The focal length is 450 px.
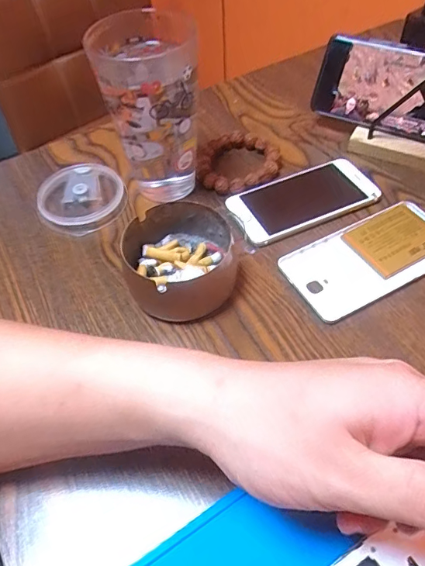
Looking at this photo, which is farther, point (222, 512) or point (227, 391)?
point (222, 512)

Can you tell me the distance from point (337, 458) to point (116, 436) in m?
0.109

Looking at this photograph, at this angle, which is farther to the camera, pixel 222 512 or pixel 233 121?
pixel 233 121

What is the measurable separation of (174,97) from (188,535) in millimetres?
302

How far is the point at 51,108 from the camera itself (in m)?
1.098

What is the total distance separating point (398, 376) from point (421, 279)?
0.680 feet

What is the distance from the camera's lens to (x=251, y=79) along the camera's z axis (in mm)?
565

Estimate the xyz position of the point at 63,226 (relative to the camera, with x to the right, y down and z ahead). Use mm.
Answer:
(-138, -52, 416)

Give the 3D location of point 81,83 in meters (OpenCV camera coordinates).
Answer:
(-0.309, -0.469, 1.052)

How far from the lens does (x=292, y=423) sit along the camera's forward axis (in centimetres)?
17.5

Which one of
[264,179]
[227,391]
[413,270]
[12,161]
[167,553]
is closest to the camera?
[227,391]

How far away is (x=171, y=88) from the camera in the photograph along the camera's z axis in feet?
1.112

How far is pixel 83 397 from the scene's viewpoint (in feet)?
0.706

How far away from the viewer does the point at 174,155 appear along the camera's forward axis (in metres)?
0.386

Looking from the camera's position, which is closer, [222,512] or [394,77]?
[222,512]

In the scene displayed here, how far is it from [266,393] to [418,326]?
197 millimetres

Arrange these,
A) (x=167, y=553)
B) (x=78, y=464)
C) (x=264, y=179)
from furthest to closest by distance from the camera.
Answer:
(x=264, y=179) > (x=78, y=464) > (x=167, y=553)

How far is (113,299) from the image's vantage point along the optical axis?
36.5cm

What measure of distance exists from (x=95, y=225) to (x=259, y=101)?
261 millimetres

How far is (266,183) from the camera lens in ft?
1.412

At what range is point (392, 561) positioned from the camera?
23.5cm

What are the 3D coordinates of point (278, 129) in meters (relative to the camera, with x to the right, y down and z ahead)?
(0.073, -0.170, 0.496)

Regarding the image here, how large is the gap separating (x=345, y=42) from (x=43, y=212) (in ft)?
1.117
